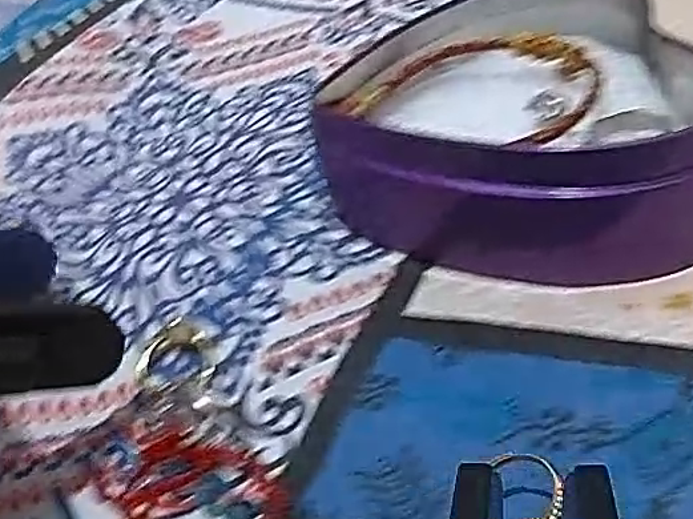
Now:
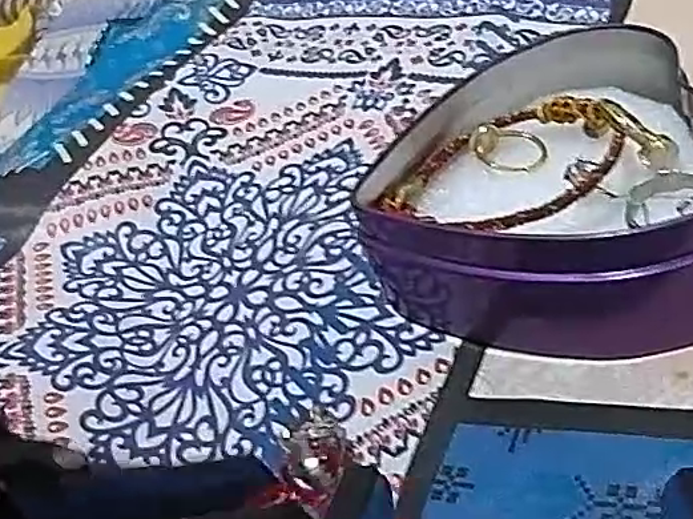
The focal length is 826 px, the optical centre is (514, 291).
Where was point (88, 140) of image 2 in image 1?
[51, 42]
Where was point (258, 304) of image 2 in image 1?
[199, 209]
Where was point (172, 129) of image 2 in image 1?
[136, 42]
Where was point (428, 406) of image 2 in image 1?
[362, 316]
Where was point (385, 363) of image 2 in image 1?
[321, 273]
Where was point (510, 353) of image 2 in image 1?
[452, 273]
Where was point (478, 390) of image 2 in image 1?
[414, 307]
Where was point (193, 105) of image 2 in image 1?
[160, 22]
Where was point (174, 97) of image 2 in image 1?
[142, 12]
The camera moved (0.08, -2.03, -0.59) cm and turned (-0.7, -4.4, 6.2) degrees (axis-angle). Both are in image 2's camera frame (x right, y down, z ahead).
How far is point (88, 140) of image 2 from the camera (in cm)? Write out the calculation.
Match in image 1: (51, 42)
Lens distortion: too large to triangulate
Estimated depth ~ 27.3 cm
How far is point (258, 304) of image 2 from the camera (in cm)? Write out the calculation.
Match in image 1: (199, 209)
Lens distortion: too large to triangulate
Estimated depth ~ 22.6 cm
